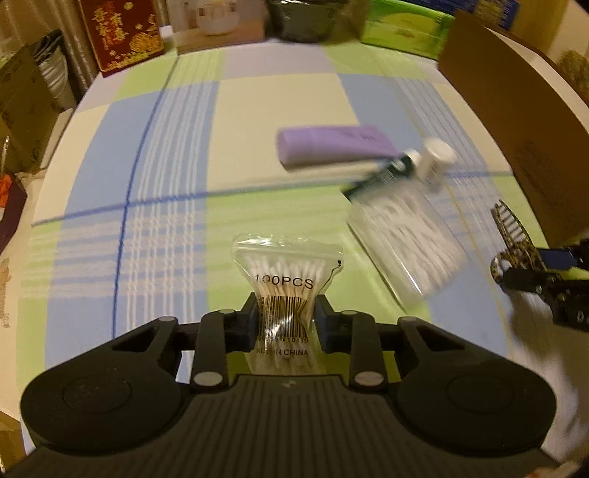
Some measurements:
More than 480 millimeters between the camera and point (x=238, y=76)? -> no
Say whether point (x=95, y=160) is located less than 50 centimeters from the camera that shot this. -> yes
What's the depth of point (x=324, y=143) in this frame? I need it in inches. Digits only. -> 8.2
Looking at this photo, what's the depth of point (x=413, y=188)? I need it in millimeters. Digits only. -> 202
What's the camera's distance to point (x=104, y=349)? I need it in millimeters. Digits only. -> 61
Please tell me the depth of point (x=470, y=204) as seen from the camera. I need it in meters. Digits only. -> 0.217
